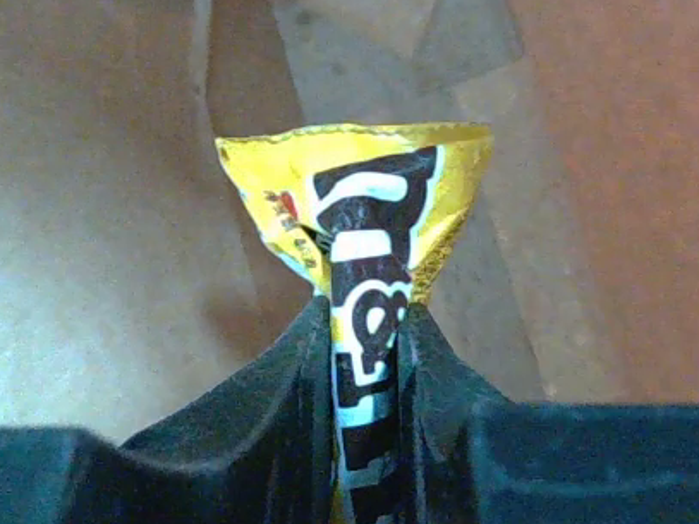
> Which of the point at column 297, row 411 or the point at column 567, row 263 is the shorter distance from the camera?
The point at column 297, row 411
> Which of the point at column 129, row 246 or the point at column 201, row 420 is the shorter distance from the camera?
The point at column 201, row 420
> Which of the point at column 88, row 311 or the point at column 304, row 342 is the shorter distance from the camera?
The point at column 304, row 342
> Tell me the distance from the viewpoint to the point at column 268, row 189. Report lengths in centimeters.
13.1 centimeters
